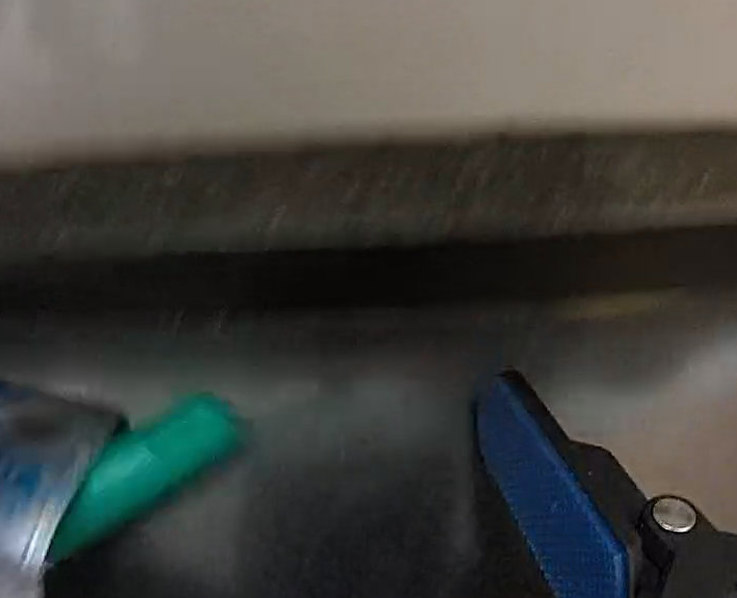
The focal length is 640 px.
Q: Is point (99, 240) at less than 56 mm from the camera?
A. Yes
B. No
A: B
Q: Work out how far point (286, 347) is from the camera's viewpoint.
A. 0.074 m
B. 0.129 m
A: B
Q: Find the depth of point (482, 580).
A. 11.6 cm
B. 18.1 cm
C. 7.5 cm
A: A
